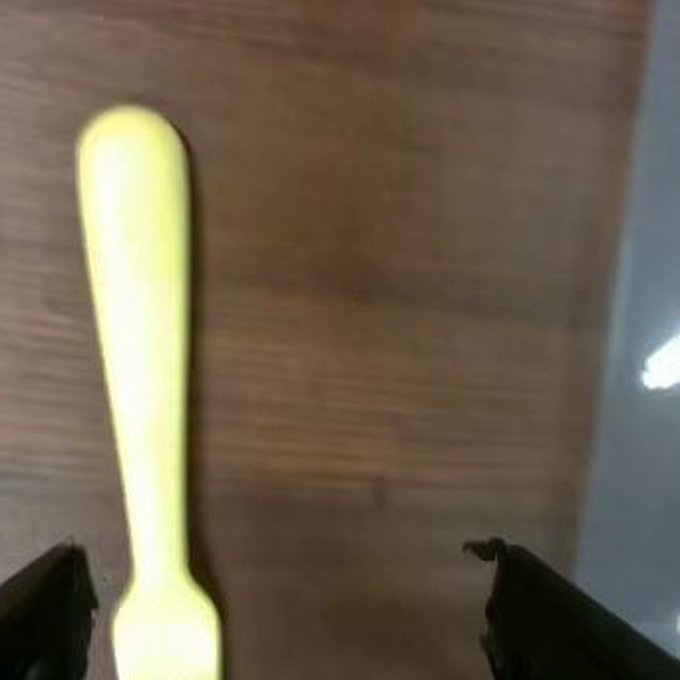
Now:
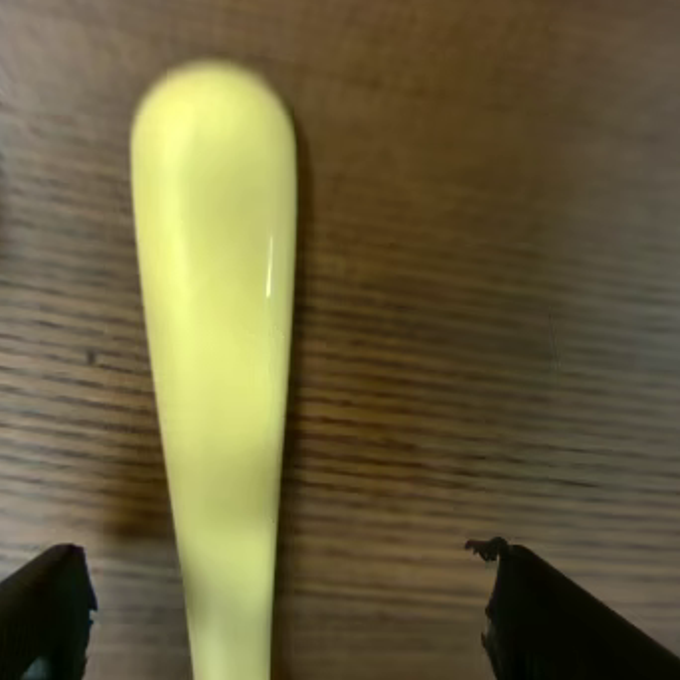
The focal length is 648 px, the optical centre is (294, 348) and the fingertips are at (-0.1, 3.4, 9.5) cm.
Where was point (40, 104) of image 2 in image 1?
[15, 134]
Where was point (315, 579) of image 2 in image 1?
[220, 466]
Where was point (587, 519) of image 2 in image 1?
[415, 421]
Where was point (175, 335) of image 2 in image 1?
[111, 316]
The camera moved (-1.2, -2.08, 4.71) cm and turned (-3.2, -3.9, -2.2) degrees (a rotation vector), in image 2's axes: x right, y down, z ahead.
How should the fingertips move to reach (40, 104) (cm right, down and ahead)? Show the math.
Match in image 1: (15, 134)
Lens distortion: small
Corrected for the turn = (15, 134) rotated by (3.2, 3.9, 2.2) degrees = (70, 90)
Parallax in x = 70 − 40 = 30 px
Pixels from centre = 70 − 294 = -224 px
Depth = (focal length × move right − pixels from centre × move ahead) / parallax = (648 × (-1.2) − (-224) × 4.71) / 30 = (-777.6 − (-1055.04)) / 30 = 277.44 / 30 = 9.2 cm
Right of the camera = (x − centre x) × depth / focal length = (40 − 294) × 9.2 / 648 = -3.6 cm
Down from the camera = (y − centre y) × depth / focal length = (104 − 348) × 9.2 / 648 = -3.5 cm
Offset = (right, down, depth) − fingertips = (-3.6, -3.5, 9.2) − (-0.1, 3.4, 9.5) = (-3.5, -6.9, -0.3) cm
Would the fingertips close on that exact spot? no
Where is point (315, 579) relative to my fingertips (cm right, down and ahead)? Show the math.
Match in image 1: (220, 466)
Lens distortion: small
Corrected for the turn = (220, 466) rotated by (3.2, 3.9, 2.2) degrees = (261, 426)
Parallax in y = 426 − 579 = -153 px
Pixels from centre = 426 − 348 = 78 px
Depth = (focal length × move down − pixels from centre × move ahead) / parallax = (648 × (-2.08) − 78 × 4.71) / (-153) = (-1347.84 − 367.38) / (-153) = -1715.22 / (-153) = 11.2 cm
Right of the camera = (x − centre x) × depth / focal length = (315 − 294) × 11.2 / 648 = 0.4 cm
Down from the camera = (y − centre y) × depth / focal length = (579 − 348) × 11.2 / 648 = 4.0 cm
Offset = (right, down, depth) − fingertips = (0.4, 4.0, 11.2) − (-0.1, 3.4, 9.5) = (0.5, 0.6, 1.7) cm
Would the fingertips close on that exact spot? maybe
